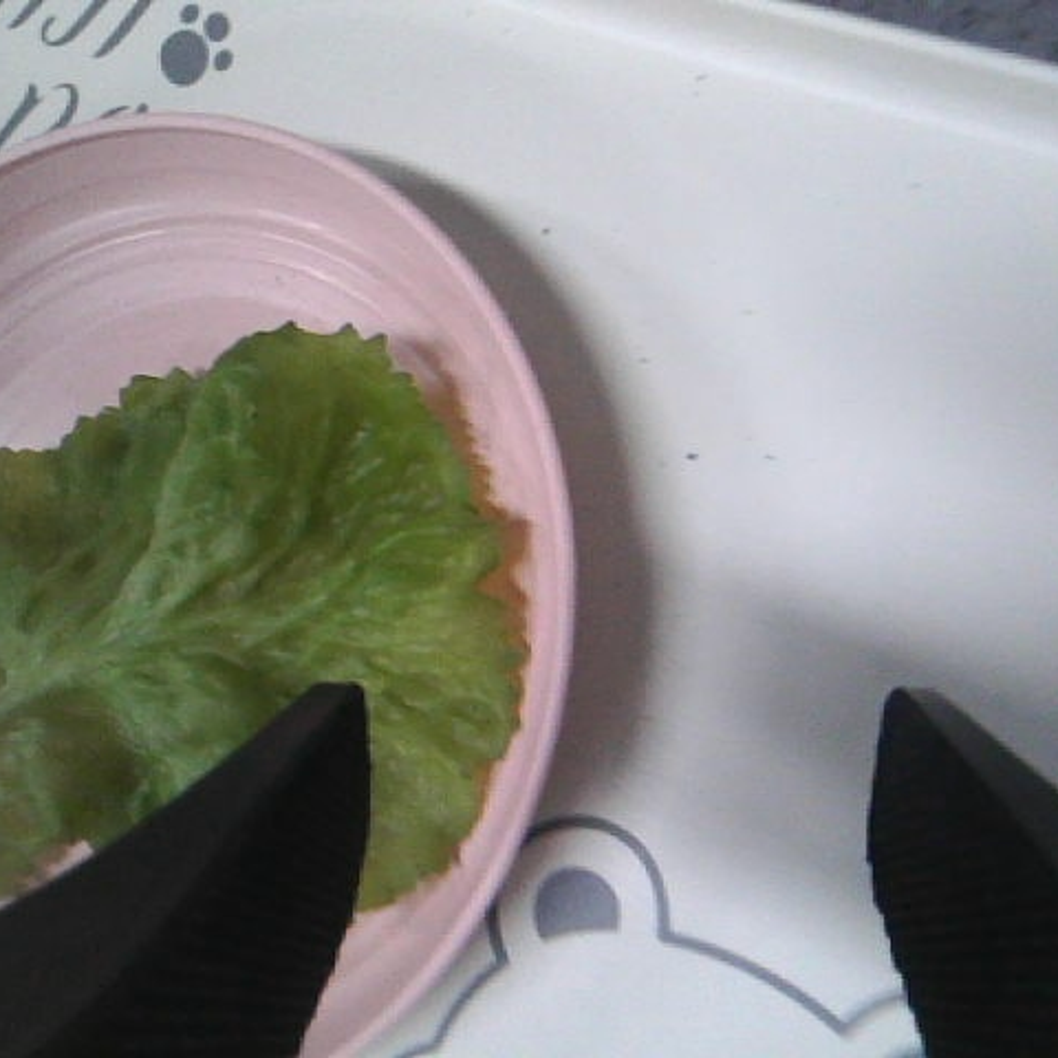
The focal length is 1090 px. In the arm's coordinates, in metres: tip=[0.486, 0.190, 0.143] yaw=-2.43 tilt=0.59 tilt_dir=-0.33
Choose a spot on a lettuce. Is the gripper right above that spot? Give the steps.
Lettuce: pixel (258, 530)
Spot straight below the gripper: (765, 718)
Offset right in the image ≈ -0.092 m
Offset up in the image ≈ 0.033 m
Image right, in the arm's axes = (cos(yaw), sin(yaw)) = (cos(-2.43), sin(-2.43)) = (-0.757, -0.653)
Image up, in the arm's axes = (-sin(yaw), cos(yaw)) = (0.653, -0.757)
Move = offset right * image right + offset up * image up = -0.092 * (-0.757, -0.653) + 0.033 * (0.653, -0.757) = (0.091, 0.035) m
New position = tip + move = (0.486, 0.190) + (0.091, 0.035) = (0.577, 0.225) m
Length of the move = sqrt(0.091^2 + 0.035^2) = 0.097 m
Lined up (within 0.02 m)? 0.097 >= 0.02, so no
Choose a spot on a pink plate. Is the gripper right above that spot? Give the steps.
Pink plate: pixel (111, 252)
Spot straight below the gripper: (765, 718)
Offset right in the image ≈ -0.153 m
Offset up in the image ≈ 0.101 m
Image right, in the arm's axes = (cos(yaw), sin(yaw)) = (cos(-2.43), sin(-2.43)) = (-0.757, -0.653)
Image up, in the arm's axes = (-sin(yaw), cos(yaw)) = (0.653, -0.757)
Move = offset right * image right + offset up * image up = -0.153 * (-0.757, -0.653) + 0.101 * (0.653, -0.757) = (0.182, 0.023) m
New position = tip + move = (0.486, 0.190) + (0.182, 0.023) = (0.668, 0.213) m
Length of the move = sqrt(0.182^2 + 0.023^2) = 0.183 m
Lined up (within 0.02 m)? 0.183 >= 0.02, so no
